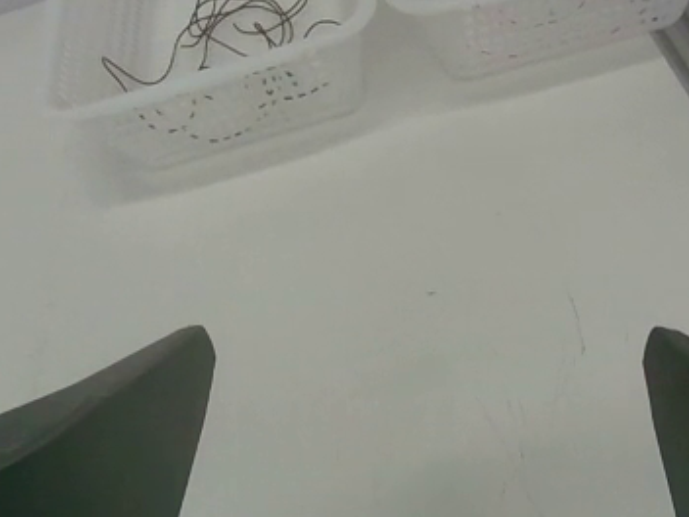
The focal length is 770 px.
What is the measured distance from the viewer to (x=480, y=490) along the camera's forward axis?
426 mm

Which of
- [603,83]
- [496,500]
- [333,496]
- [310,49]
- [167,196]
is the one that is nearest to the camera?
[496,500]

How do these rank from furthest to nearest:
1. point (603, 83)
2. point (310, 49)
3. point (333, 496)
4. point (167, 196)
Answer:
1. point (167, 196)
2. point (603, 83)
3. point (310, 49)
4. point (333, 496)

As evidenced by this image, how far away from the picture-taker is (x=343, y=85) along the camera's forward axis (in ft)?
1.91

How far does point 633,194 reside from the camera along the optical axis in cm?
50.7

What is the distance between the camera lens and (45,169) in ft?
2.31

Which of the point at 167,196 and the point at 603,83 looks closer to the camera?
the point at 603,83

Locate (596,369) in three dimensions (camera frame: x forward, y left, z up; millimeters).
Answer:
(445, -151, -66)

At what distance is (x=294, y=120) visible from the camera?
0.61 metres

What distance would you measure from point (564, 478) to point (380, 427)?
11.4 centimetres

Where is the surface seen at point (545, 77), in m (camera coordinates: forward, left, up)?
(0.593, -0.160, 0.144)

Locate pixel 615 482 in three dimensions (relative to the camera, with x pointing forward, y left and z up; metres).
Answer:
(0.405, -0.149, -0.123)

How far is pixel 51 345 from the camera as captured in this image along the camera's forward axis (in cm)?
58.2

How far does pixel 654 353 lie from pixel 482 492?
1.018ft

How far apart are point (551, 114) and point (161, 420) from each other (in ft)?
1.64

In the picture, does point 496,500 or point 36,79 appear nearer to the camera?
point 496,500

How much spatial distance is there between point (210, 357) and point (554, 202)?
412mm

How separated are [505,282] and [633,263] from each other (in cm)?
8.3

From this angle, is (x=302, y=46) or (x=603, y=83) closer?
(x=302, y=46)

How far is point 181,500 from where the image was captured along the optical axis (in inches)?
5.41

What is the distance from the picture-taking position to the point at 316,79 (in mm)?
566

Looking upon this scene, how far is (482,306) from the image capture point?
0.49m

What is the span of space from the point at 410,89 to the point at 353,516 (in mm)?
347
